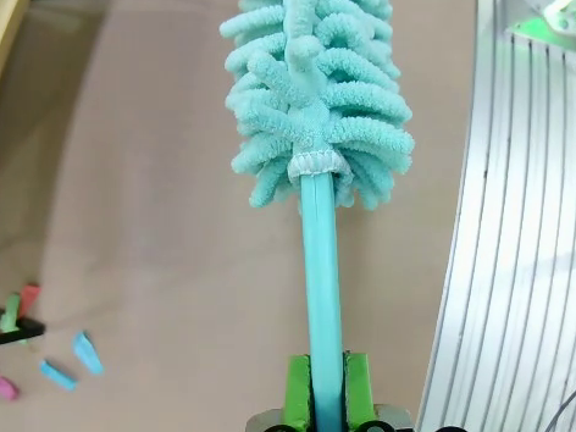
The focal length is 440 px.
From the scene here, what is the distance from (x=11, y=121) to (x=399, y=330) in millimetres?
489

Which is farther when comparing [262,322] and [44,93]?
[44,93]

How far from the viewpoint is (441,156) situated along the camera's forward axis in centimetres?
41.5

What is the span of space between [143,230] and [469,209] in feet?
1.323

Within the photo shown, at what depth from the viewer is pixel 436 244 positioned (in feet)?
1.329

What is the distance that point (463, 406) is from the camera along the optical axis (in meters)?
0.518

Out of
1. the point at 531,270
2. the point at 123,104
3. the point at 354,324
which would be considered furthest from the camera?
the point at 531,270

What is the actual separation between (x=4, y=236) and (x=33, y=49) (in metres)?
0.229

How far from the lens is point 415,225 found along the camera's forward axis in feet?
1.340

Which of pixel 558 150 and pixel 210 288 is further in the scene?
pixel 558 150

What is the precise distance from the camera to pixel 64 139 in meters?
0.440

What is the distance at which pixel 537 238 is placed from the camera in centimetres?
54.1

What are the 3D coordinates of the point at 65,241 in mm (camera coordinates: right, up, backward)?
(-234, -23, -427)

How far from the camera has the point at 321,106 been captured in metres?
0.131

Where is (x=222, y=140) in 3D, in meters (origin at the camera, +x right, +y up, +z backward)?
(-0.064, 0.074, -0.428)

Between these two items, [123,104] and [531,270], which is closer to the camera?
[123,104]

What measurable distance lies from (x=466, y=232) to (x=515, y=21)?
0.342 metres

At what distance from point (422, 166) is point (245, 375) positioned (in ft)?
0.861

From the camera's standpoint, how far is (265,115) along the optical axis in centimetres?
13.2

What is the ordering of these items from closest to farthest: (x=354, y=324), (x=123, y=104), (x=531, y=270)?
(x=354, y=324), (x=123, y=104), (x=531, y=270)

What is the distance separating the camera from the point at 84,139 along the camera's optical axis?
438 mm

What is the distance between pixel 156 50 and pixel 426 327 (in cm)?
39.7

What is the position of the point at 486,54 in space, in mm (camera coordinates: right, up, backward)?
(285, 241, -576)
